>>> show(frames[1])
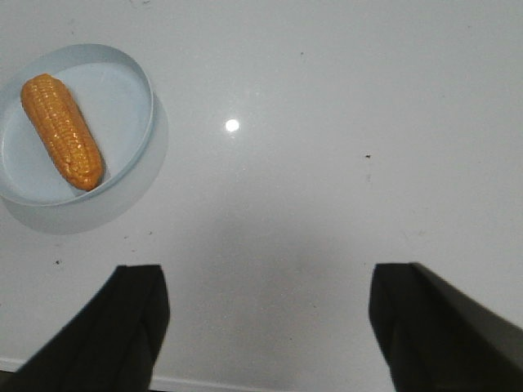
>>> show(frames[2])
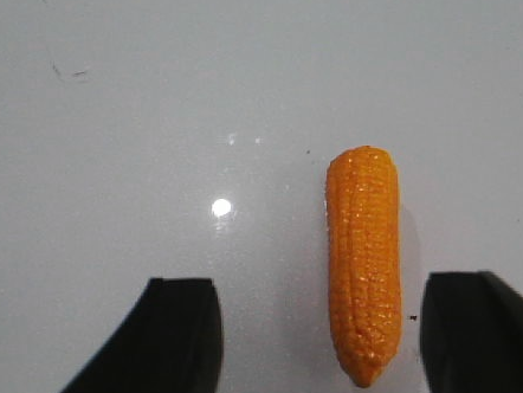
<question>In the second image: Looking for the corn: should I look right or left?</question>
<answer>right</answer>
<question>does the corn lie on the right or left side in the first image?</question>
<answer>left</answer>
